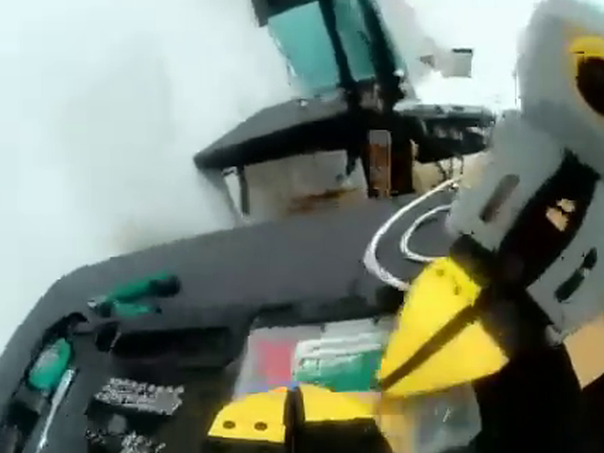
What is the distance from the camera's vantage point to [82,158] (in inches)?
21.54

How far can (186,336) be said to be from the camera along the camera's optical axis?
0.581 ft

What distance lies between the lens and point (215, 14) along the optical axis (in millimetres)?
1225

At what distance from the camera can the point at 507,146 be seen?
0.342 ft

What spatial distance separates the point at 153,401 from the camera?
0.454 ft

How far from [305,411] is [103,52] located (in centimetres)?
93.8

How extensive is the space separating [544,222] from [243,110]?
150.9 cm

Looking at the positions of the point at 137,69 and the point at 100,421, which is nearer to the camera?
the point at 100,421

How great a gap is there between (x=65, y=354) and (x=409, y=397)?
26.4 centimetres

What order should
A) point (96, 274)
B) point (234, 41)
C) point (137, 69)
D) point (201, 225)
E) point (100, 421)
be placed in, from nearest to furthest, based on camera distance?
1. point (100, 421)
2. point (96, 274)
3. point (137, 69)
4. point (201, 225)
5. point (234, 41)

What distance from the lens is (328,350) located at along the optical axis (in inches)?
5.67

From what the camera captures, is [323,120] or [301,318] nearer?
[301,318]

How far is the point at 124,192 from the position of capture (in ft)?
2.253

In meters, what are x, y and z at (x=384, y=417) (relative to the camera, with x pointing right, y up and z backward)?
(0.037, -0.082, -0.108)

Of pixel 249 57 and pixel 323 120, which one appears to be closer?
pixel 323 120

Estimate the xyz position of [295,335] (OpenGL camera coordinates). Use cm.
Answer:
(-0.3, -6.0, -15.9)

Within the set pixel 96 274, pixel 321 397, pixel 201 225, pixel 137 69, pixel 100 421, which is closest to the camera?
pixel 321 397

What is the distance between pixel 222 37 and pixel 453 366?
163.6 cm

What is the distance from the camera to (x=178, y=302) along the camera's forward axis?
258 millimetres

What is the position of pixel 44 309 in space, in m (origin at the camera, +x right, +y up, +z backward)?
(-0.393, -0.115, -0.315)

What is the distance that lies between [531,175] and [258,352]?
0.161 metres

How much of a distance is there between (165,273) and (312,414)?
284 mm

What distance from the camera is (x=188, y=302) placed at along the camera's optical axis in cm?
25.5
